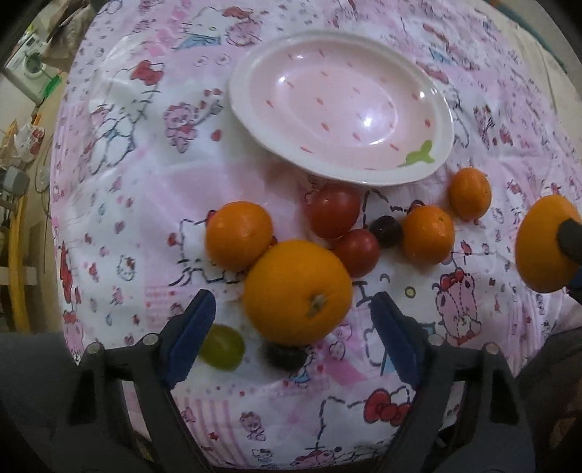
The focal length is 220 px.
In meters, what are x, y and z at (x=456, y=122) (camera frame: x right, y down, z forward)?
(0.178, -0.121, 0.173)

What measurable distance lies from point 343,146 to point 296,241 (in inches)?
3.68

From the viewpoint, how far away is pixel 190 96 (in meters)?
0.155

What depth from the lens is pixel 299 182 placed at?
0.525 feet

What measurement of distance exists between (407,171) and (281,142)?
90 millimetres

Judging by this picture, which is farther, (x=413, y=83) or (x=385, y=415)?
(x=413, y=83)

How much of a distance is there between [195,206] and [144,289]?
0.069 m

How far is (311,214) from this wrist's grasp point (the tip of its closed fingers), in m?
0.051

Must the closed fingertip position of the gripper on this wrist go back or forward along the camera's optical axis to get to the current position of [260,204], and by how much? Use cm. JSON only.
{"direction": "forward", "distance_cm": 2.3}

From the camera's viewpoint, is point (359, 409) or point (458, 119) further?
point (458, 119)

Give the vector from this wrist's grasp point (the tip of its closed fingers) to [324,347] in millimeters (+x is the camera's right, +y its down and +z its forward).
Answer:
(22, 41, 4)

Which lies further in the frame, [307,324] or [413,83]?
[413,83]

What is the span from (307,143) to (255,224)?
0.081m

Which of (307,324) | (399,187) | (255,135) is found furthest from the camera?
(399,187)

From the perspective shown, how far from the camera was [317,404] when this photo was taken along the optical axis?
118mm

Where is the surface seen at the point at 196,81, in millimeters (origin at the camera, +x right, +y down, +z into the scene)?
(-88, -140, 158)

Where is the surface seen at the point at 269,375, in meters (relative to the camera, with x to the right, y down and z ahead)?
(-0.015, 0.094, 0.126)

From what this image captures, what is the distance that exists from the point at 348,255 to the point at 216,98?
0.538 ft

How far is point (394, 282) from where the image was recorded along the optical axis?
0.491 feet

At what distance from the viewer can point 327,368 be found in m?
0.129

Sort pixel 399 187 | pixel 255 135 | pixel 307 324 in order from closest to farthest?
pixel 307 324, pixel 255 135, pixel 399 187

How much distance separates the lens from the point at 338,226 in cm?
14.2

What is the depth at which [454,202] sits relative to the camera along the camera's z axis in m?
0.153

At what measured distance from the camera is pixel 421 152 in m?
0.153

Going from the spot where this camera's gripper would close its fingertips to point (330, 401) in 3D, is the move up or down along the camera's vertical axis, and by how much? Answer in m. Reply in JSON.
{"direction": "down", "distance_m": 0.079}

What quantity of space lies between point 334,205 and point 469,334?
0.158 metres

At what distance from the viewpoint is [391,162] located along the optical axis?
0.154 meters
